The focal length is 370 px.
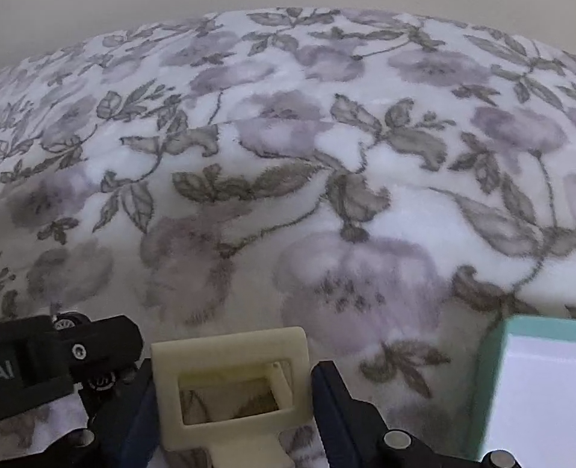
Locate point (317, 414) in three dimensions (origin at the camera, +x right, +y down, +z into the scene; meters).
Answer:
(0.010, 0.053, 0.102)

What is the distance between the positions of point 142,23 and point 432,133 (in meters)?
0.400

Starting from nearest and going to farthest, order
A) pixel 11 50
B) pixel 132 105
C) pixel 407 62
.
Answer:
pixel 407 62, pixel 132 105, pixel 11 50

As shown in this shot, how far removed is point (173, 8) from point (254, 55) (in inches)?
7.68

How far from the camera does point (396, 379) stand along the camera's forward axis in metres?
0.128

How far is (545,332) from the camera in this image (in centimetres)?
10.6

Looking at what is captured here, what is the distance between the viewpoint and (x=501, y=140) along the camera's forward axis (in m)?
0.189

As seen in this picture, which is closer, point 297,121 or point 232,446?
point 232,446

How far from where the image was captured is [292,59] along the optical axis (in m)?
0.266

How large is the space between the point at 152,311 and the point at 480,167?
18.2 cm

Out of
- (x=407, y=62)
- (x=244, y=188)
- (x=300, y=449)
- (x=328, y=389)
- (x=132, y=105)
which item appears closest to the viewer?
(x=328, y=389)

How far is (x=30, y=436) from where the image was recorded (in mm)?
126

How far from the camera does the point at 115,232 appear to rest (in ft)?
0.626

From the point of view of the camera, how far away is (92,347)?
0.357ft

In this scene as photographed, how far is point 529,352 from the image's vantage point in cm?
11.7

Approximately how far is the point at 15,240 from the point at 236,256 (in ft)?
0.541

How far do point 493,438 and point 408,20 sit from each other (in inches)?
12.79

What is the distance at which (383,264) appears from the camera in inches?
6.15

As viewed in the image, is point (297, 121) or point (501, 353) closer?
point (501, 353)

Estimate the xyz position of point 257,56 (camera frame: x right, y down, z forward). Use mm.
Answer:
(-21, -145, 278)

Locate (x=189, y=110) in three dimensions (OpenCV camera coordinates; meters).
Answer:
(-0.067, -0.088, 0.245)

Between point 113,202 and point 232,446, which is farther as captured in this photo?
point 113,202

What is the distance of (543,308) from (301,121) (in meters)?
0.157
